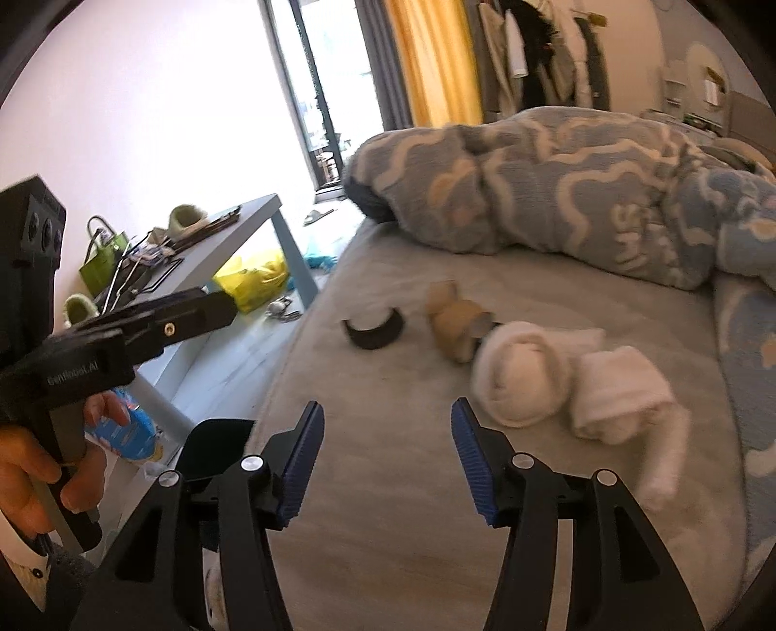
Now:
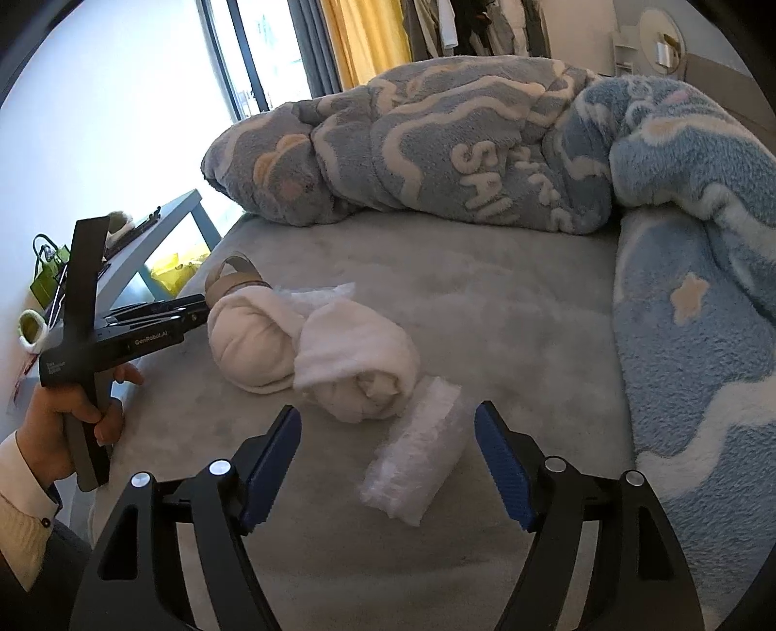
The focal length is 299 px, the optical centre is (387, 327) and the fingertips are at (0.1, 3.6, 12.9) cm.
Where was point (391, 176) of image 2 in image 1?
[563, 223]
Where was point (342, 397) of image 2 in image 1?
[630, 423]
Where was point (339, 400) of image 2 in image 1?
[628, 425]
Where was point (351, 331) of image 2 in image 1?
[644, 372]
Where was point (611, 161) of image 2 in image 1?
[721, 238]
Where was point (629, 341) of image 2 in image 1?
[736, 380]
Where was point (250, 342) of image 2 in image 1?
[537, 377]
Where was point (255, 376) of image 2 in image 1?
[528, 409]
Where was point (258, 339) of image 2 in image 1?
[541, 374]
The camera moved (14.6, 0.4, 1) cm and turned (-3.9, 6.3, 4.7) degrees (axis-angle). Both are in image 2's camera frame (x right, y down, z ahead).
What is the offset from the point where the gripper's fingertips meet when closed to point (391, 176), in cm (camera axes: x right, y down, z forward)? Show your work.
Match in image 1: (563, 223)
Lens distortion: too large to triangulate
Estimated depth ~ 26.8 cm
Right of the camera ~ 0.5 cm
Down from the camera ~ -14.8 cm
Offset = (right, down, depth) - fingertips = (0.5, -14.8, 26.8) - (0.1, 3.6, 12.9) = (0.4, -18.4, 13.9) cm
Would closing now pinch that exact spot? no
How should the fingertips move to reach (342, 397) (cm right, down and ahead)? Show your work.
Match in image 1: (630, 423)
Lens distortion: too large to triangulate
Estimated depth ~ 12.7 cm
Right of the camera ~ -2.0 cm
Down from the camera ~ 3.1 cm
Offset = (right, down, depth) - fingertips = (-2.0, 3.1, 12.7) - (0.1, 3.6, 12.9) = (-2.1, -0.5, -0.2) cm
Would closing now pinch that exact spot? maybe
